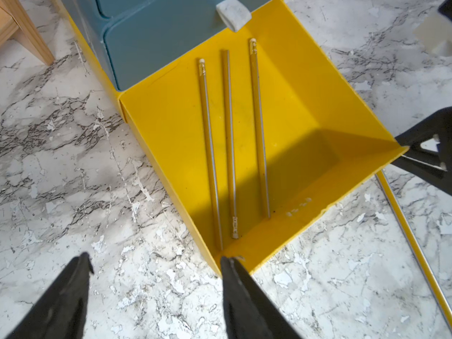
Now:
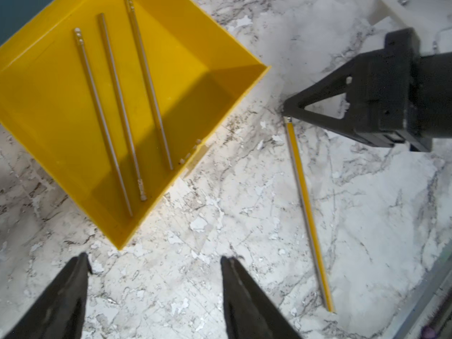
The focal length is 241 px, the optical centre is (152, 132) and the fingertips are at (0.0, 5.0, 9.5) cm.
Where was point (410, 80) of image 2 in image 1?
out of view
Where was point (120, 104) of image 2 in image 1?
[228, 139]
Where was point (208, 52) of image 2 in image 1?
[325, 110]
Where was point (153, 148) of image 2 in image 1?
[252, 190]
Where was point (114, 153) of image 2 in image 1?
[216, 185]
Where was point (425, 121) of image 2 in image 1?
out of view
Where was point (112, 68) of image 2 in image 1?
[226, 102]
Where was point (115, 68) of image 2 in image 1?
[230, 103]
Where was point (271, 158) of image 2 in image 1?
[371, 235]
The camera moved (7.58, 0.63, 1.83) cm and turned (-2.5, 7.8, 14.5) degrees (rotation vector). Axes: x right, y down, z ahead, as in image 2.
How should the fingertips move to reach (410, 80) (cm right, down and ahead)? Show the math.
Match in image 1: out of view, so can't triangulate
Depth by eye ≈ 15.1 cm
Right of the camera ≈ 16.2 cm
Down from the camera ≈ -3.1 cm
From the fingertips = (right, down, depth) - fingertips = (16.2, -3.1, 15.1) - (0.0, 5.0, 9.5) = (16.2, -8.1, 5.6) cm
If I closed now, would that point be between the fingertips? no
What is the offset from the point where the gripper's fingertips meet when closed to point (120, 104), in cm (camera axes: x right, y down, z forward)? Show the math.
Match in image 1: (228, 139)
Lens distortion: small
Corrected for the turn = (228, 139) rotated by (2.5, -7.8, -14.5) degrees = (192, 114)
Parallax in x = 192 - 120 = 72 px
Pixels from centre = 192 - 152 = 40 px
Depth = (focal length × move right - pixels from centre × move ahead) / parallax = (241 × 7.58 - 40 × 1.83) / 72 = (1826.78 - 73.2) / 72 = 1753.58 / 72 = 24.4 cm
Right of the camera = (x - centre x) × depth / focal length = (120 - 152) × 24.4 / 241 = -3.2 cm
Down from the camera = (y - centre y) × depth / focal length = (104 - 132) × 24.4 / 241 = -2.8 cm
From the fingertips = (right, down, depth) - fingertips = (-3.2, -2.8, 24.4) - (0.0, 5.0, 9.5) = (-3.2, -7.8, 14.9) cm
If I closed now, would that point be between the fingertips? no
